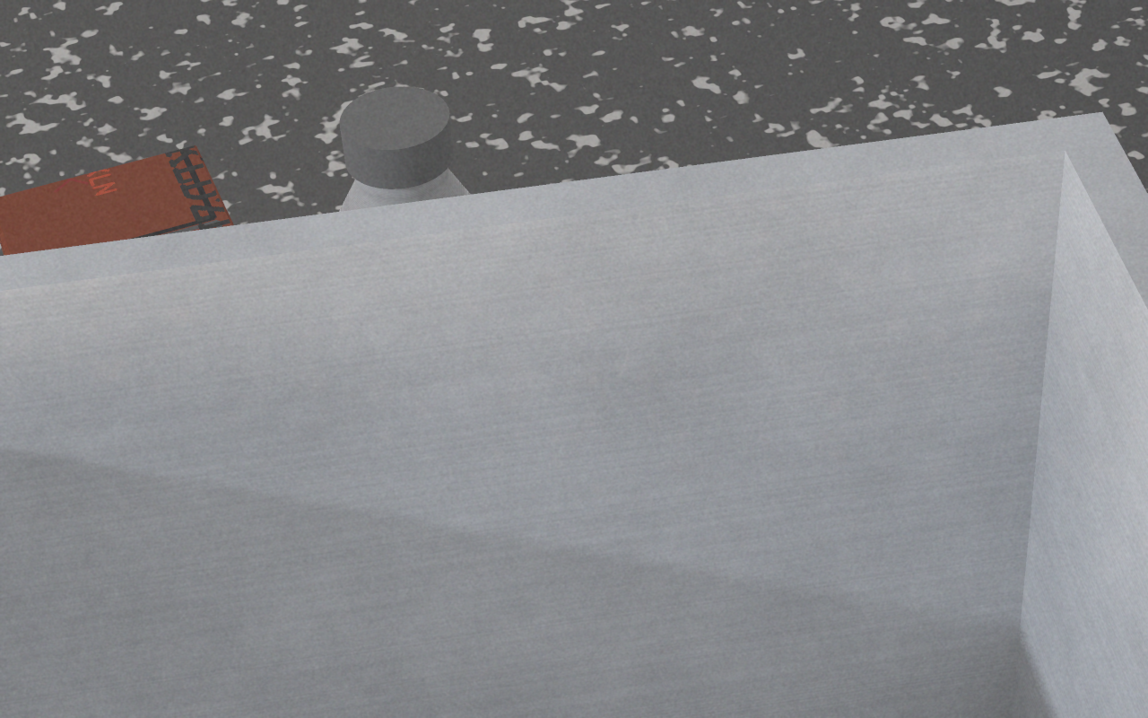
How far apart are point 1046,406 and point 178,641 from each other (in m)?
0.240

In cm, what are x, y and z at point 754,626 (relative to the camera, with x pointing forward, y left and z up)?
(67.2, -5.1, -7.5)

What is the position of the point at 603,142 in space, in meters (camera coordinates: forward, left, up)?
(0.971, -0.012, 0.088)

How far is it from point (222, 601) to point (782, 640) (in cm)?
15.9

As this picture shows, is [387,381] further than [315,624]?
No

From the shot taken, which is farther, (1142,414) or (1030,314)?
(1030,314)

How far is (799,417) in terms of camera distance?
62.3cm

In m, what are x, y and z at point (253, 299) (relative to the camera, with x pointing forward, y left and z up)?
(0.573, 0.077, 0.014)

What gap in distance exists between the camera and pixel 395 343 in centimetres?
58.8

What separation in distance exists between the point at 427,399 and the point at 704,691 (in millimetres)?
142

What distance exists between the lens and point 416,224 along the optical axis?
571 millimetres

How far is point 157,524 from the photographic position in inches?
24.22

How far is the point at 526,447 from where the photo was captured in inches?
24.26

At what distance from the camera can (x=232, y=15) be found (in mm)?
1060

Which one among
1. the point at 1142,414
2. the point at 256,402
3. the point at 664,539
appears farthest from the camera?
the point at 664,539

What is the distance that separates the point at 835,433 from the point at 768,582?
0.056m

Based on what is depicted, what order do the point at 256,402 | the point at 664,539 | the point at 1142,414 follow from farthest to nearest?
1. the point at 664,539
2. the point at 256,402
3. the point at 1142,414

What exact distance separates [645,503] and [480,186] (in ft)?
1.115

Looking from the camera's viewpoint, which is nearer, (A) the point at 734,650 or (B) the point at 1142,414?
(B) the point at 1142,414

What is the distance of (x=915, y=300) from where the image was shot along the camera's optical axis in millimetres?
603

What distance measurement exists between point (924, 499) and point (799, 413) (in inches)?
2.02

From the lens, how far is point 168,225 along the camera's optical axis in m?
0.688

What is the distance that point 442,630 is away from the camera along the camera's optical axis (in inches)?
25.80
